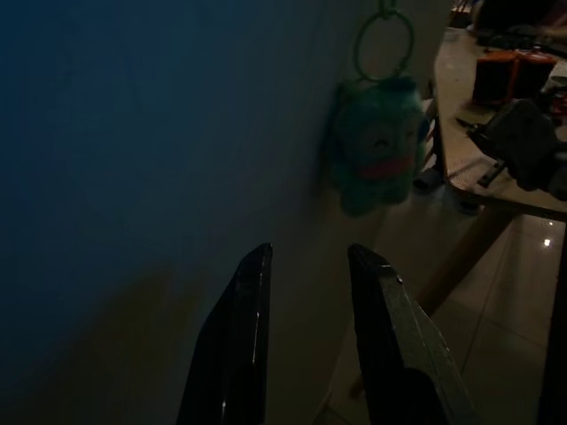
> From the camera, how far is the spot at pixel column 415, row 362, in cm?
Roughly 6.4 cm.
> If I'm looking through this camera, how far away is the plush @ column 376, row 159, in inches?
I'd say 10.2 in.
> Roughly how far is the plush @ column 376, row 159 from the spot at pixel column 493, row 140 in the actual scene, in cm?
About 22.1 cm.
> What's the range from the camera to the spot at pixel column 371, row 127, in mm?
Roughly 243 mm from the viewpoint.
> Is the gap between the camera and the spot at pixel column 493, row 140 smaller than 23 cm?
Nope
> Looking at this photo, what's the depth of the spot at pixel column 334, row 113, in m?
It's 0.257 m away.
